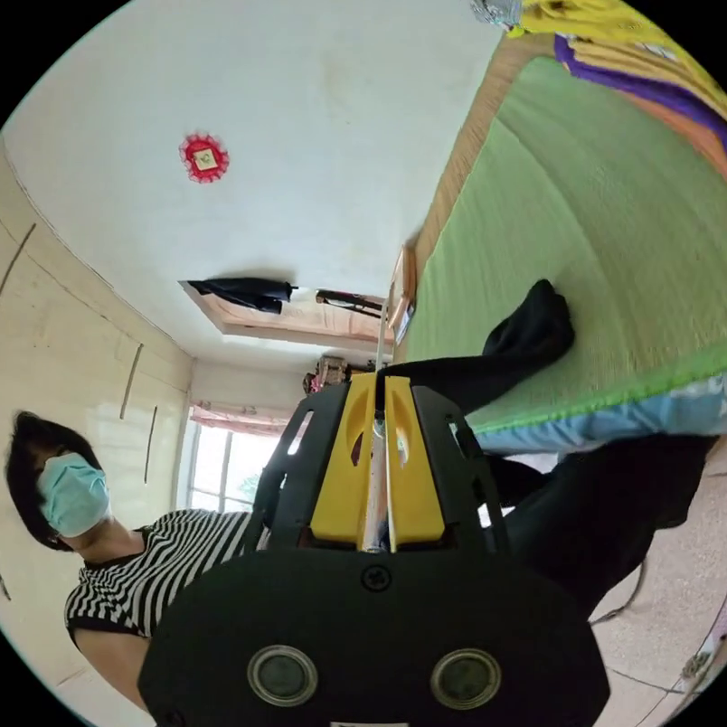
[request] Who's farther from the camera here, the surface at [189, 481] or the surface at [269, 304]?
[reply] When the surface at [189, 481] and the surface at [269, 304] are compared by camera distance, the farther is the surface at [189, 481].
[request] camera to the surface at [171, 491] distance pls
(in m)
[reply] The depth of the surface at [171, 491] is 3.44 metres.
[request] Distance of the surface at [269, 304] relative to the surface at [171, 491] (m)?
[reply] Straight-line distance, the surface at [171, 491] to the surface at [269, 304]: 3.97 metres.
[request] Which is closest to the camera between the surface at [524, 185] and the surface at [218, 240]?
[reply] Of the surface at [524, 185] and the surface at [218, 240], nearest the camera position is the surface at [524, 185].
